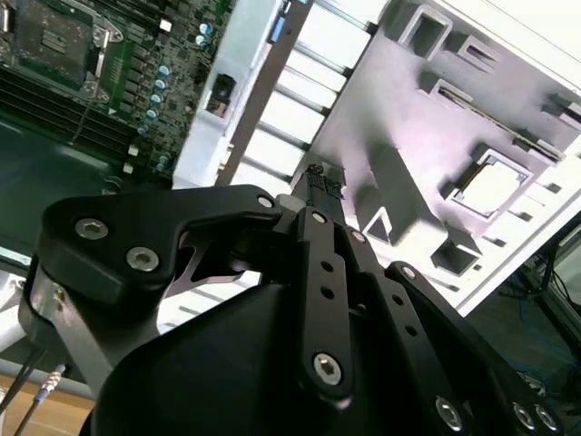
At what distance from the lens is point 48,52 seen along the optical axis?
300mm

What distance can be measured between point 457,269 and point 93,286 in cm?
38.8

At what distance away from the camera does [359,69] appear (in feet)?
1.034

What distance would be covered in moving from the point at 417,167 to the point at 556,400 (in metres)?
2.287

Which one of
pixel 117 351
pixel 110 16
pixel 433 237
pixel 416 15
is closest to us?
pixel 117 351

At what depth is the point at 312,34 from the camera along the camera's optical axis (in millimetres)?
306

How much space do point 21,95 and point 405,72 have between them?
343 millimetres

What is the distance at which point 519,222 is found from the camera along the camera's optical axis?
397 millimetres

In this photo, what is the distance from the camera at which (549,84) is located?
313 mm

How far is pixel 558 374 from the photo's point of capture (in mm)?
1799

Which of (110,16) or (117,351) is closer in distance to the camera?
(117,351)

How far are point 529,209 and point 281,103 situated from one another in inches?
11.42

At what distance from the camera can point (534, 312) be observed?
1.572 meters

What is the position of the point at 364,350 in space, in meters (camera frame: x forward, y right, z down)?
(0.081, 0.017, 0.030)

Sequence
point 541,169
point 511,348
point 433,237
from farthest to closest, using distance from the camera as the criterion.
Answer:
point 511,348 → point 541,169 → point 433,237

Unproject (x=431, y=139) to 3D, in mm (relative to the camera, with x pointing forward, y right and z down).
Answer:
(344, 137, -74)

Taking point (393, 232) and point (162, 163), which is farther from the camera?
point (162, 163)

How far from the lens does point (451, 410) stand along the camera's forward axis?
2.58 inches

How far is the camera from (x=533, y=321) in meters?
1.603

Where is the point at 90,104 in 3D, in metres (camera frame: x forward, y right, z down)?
(0.322, -0.179, -0.100)

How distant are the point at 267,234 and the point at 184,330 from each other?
48mm

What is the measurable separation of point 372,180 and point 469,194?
0.317 ft

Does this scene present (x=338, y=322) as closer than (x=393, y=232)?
Yes
